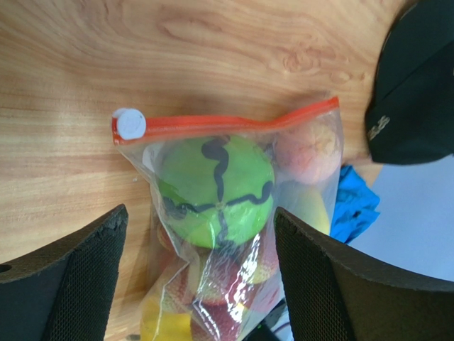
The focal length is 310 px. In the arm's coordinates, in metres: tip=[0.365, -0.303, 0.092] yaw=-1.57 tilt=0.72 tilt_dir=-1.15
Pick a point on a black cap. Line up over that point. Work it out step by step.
Black cap: pixel (426, 114)
Going straight down, the gripper lands at: (157, 175)
Error right in the image ≈ 0.371 m
Error up in the image ≈ -0.051 m (measured parallel to the ground, though from here the point appears above the landing spot)
Image right, in the arm's axes = (cos(yaw), sin(yaw)) = (cos(-1.57), sin(-1.57)) = (0.001, -1.000)
Image up, in the arm's axes = (-sin(yaw), cos(yaw)) = (1.000, 0.001)
Move = error right × image right + error up × image up = 0.371 × (0.001, -1.000) + (-0.051) × (1.000, 0.001) = (-0.051, -0.371) m
Goal = tip + move = (0.365, -0.303) + (-0.051, -0.371) = (0.314, -0.674) m
Distance to move = √((-0.051)² + (-0.371)²) = 0.374 m
Lined up already (within 0.02 m)? 0.374 ≥ 0.02, so no
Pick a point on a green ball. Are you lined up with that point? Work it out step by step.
Green ball: pixel (217, 173)
Going straight down, the gripper lands at: (157, 175)
Error right in the image ≈ 0.031 m
Error up in the image ≈ -0.002 m
Image right, in the arm's axes = (cos(yaw), sin(yaw)) = (cos(-1.57), sin(-1.57)) = (0.001, -1.000)
Image up, in the arm's axes = (-sin(yaw), cos(yaw)) = (1.000, 0.001)
Move = error right × image right + error up × image up = 0.031 × (0.001, -1.000) + (-0.002) × (1.000, 0.001) = (-0.002, -0.031) m
Goal = tip + move = (0.365, -0.303) + (-0.002, -0.031) = (0.363, -0.334) m
Distance to move = √((-0.002)² + (-0.031)²) = 0.031 m
Lined up (within 0.02 m)? 0.031 ≥ 0.02, so no
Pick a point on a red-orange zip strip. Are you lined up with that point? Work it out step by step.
Red-orange zip strip: pixel (174, 127)
Going straight down, the gripper lands at: (157, 175)
Error right in the image ≈ 0.016 m
Error up in the image ≈ 0.024 m
Image right, in the arm's axes = (cos(yaw), sin(yaw)) = (cos(-1.57), sin(-1.57)) = (0.001, -1.000)
Image up, in the arm's axes = (-sin(yaw), cos(yaw)) = (1.000, 0.001)
Move = error right × image right + error up × image up = 0.016 × (0.001, -1.000) + 0.024 × (1.000, 0.001) = (0.024, -0.016) m
Goal = tip + move = (0.365, -0.303) + (0.024, -0.016) = (0.389, -0.319) m
Distance to move = √(0.024² + (-0.016)²) = 0.029 m
Lined up (within 0.02 m)? 0.029 ≥ 0.02, so no
